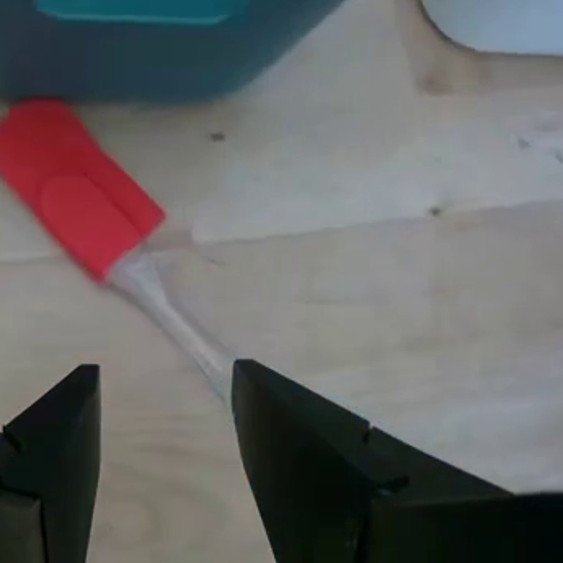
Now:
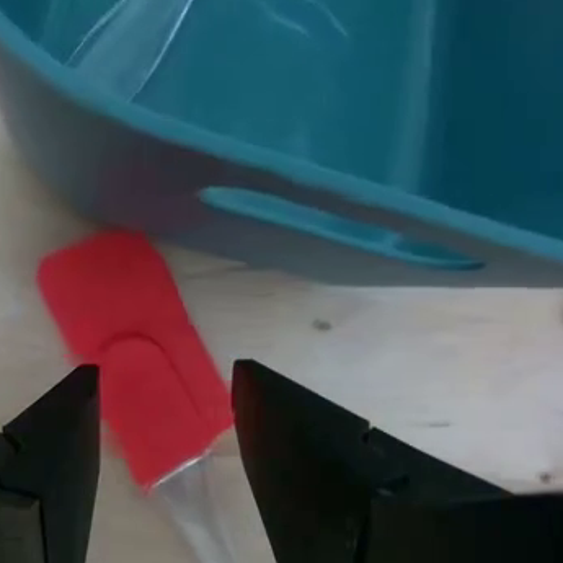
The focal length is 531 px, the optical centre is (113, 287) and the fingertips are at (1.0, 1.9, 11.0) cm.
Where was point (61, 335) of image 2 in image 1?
[7, 186]
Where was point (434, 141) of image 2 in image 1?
out of view
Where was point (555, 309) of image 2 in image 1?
[412, 78]
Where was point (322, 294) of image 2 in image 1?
[211, 113]
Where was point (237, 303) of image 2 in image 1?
[143, 136]
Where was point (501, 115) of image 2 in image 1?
out of view
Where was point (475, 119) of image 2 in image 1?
out of view
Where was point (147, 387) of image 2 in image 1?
[81, 204]
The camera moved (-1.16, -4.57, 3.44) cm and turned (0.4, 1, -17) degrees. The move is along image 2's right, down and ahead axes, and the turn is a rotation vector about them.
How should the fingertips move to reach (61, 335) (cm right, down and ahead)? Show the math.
Match in image 1: (7, 186)
Lens distortion: small
Corrected for the turn = (7, 186) rotated by (-0.4, -1, 17) degrees = (31, 162)
Disparity in y = 162 - 335 = -173 px
Pixels from centre = 162 - 287 = -125 px
Depth = (focal length * move down - pixels from centre * move ahead) / disparity = (531 * (-4.57) - (-125) * 3.44) / (-173) = (-2426.67 - (-430)) / (-173) = -1996.67 / (-173) = 11.5 cm
Right of the camera = (x - centre x) * depth / focal length = (61 - 113) * 11.5 / 531 = -1.1 cm
Down from the camera = (y - centre y) * depth / focal length = (335 - 287) * 11.5 / 531 = 1.0 cm
From the fingertips = (right, down, depth) - fingertips = (-1.1, 1.0, 11.5) - (1.0, 1.9, 11.0) = (-2.1, -0.9, 0.5) cm
If I closed now, would that point be between the fingertips? maybe
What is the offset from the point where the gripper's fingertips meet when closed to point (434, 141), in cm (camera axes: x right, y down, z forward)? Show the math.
Match in image 1: out of view, so can't triangulate
Depth: about 14.5 cm
Right of the camera: about 8.9 cm
Down from the camera: about -4.1 cm
From the fingertips = (right, down, depth) - fingertips = (8.9, -4.1, 14.5) - (1.0, 1.9, 11.0) = (7.9, -6.0, 3.5) cm
If I closed now, would that point be between the fingertips? no
